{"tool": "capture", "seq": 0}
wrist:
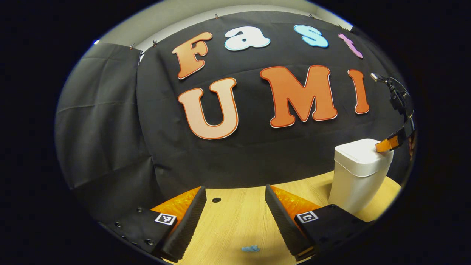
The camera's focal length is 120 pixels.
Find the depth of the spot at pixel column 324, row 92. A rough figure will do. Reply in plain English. About 45 cm from the camera.
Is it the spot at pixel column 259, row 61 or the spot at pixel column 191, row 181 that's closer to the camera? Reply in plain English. Should be the spot at pixel column 259, row 61.
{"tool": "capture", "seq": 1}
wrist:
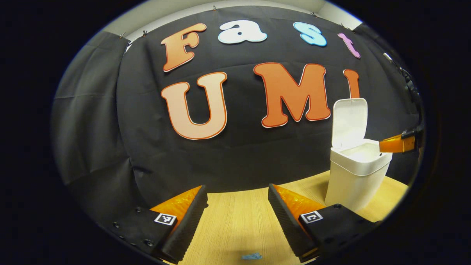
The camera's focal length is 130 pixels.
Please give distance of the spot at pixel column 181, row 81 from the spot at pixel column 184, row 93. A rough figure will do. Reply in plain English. Looks like 8 cm.
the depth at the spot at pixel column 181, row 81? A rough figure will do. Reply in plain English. The camera is 51 cm from the spot at pixel column 181, row 81.
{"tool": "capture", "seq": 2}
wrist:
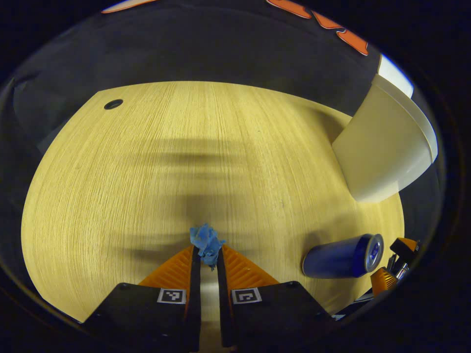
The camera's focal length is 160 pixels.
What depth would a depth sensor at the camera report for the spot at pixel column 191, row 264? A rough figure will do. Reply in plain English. Somewhere near 9 cm.
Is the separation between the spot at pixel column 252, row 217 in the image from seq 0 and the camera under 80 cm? Yes
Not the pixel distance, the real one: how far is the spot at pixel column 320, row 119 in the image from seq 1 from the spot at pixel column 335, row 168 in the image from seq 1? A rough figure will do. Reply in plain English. Approximately 30 cm.
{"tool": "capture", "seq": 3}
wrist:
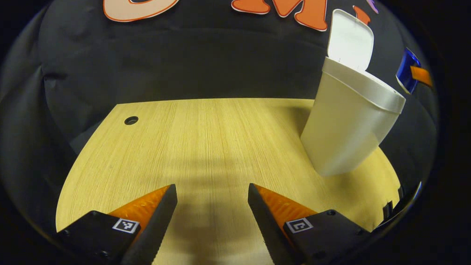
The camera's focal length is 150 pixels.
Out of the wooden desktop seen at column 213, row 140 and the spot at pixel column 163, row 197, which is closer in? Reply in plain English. The spot at pixel column 163, row 197.
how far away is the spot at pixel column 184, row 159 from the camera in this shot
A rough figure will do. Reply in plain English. 30 cm from the camera.
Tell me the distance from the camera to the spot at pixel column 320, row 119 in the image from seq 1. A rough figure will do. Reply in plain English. Looks like 50 cm.
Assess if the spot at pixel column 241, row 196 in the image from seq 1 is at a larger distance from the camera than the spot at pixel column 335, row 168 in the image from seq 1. Yes
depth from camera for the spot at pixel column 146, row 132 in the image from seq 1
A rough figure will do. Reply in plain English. It's roughly 56 cm from the lens.
